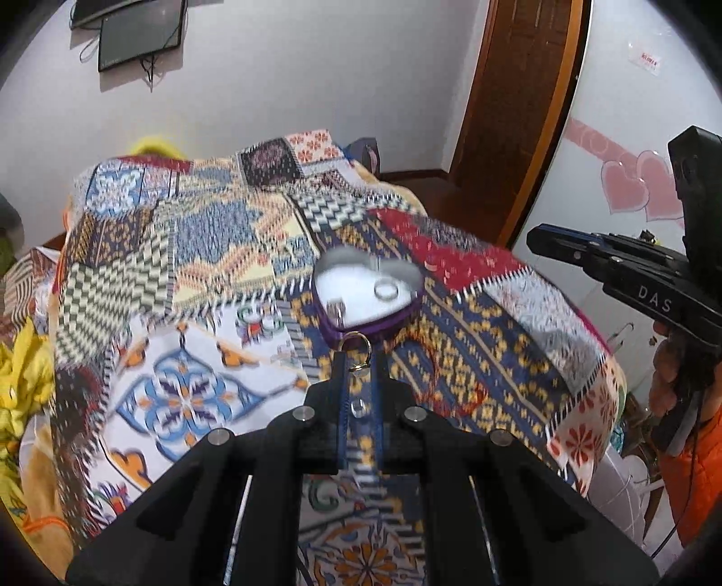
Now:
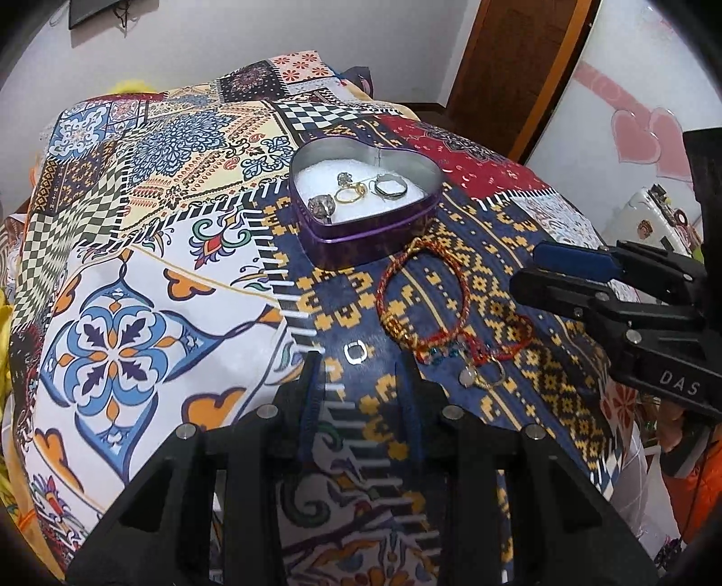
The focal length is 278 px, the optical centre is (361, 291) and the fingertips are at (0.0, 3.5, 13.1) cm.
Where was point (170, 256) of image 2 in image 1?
[221, 334]
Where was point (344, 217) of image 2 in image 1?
[352, 317]
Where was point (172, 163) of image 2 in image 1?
[213, 252]
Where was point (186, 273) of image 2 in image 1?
[235, 349]
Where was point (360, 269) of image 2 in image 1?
[362, 350]
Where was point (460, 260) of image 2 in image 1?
[434, 345]
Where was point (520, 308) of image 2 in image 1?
[479, 376]
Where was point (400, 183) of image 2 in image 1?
[392, 286]
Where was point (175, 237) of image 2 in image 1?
[224, 320]
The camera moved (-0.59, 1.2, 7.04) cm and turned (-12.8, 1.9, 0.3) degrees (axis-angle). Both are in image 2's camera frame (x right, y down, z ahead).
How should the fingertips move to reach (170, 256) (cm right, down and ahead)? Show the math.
Same point in image 1: (221, 334)
Lens distortion: too large to triangulate
Depth ~ 15.0 cm
Right of the camera ~ -12.6 cm
Down from the camera ~ -2.3 cm
Offset = (right, down, depth) - fingertips = (-12.6, -2.3, 15.0) - (0.0, 3.5, 13.1) = (-12.6, -5.8, 1.9) cm
Is that point where the fingertips would close? no
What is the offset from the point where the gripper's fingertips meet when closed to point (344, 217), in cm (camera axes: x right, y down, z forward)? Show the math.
Same point in image 1: (352, 317)
Lens distortion: small
Corrected for the turn = (352, 317) rotated by (12.8, -1.9, -0.3) degrees = (343, 255)
Disparity in y = 255 - 217 = 38 px
Pixels from centre = 255 - 291 = -36 px
Depth = (focal length * move down - pixels from centre * move ahead) / disparity = (278 * 1.2 - (-36) * 7.04) / 38 = (333.6 - (-253.44)) / 38 = 587.04 / 38 = 15.4 cm
Right of the camera = (x - centre x) * depth / focal length = (344 - 361) * 15.4 / 278 = -0.9 cm
Down from the camera = (y - centre y) * depth / focal length = (217 - 291) * 15.4 / 278 = -4.1 cm
Offset = (right, down, depth) - fingertips = (-0.9, -4.1, 15.4) - (0.0, 3.5, 13.1) = (-0.9, -7.6, 2.3) cm
Is that point where the fingertips would close? no
